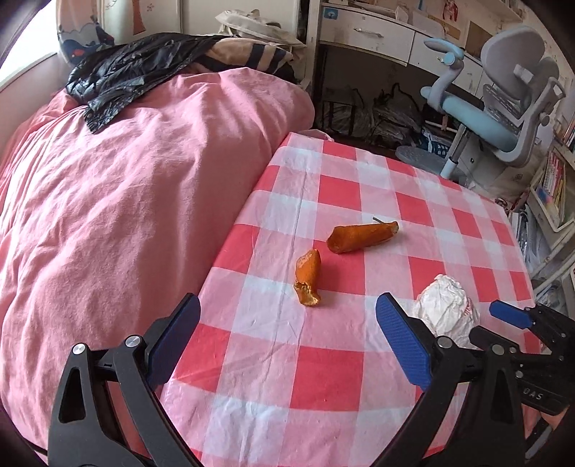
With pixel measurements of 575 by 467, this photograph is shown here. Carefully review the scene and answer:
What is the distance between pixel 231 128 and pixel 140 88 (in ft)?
0.846

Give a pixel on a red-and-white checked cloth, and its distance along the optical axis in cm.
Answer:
(323, 377), 14.7 cm

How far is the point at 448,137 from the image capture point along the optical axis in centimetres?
102.8

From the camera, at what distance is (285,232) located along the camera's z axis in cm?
23.2

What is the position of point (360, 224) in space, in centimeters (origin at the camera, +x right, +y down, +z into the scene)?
(8.7, -1.1, 24.9)

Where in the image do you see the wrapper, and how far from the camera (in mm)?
(446, 308), 158 mm

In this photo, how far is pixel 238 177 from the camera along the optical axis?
26.2 cm

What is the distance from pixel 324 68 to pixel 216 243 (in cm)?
149.0

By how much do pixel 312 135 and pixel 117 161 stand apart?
14.32 inches

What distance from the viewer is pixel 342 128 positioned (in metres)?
1.182

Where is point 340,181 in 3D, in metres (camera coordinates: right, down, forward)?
(0.074, -0.071, 0.291)

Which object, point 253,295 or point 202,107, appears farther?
point 202,107

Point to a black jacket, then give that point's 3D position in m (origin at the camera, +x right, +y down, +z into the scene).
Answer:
(136,72), at (-0.386, -0.417, 0.356)

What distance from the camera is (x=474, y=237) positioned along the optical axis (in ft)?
0.828

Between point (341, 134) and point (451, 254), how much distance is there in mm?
1166

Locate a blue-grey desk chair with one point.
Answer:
(503, 107)

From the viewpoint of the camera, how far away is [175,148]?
0.770ft

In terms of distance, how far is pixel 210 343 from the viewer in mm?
155

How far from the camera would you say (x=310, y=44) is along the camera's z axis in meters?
0.653

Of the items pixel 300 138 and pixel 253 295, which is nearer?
pixel 253 295

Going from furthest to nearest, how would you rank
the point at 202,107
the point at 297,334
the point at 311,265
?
the point at 202,107
the point at 311,265
the point at 297,334

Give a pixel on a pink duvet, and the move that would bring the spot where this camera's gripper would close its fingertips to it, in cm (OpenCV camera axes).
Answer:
[125, 198], offset (-15.6, -6.9, 4.3)
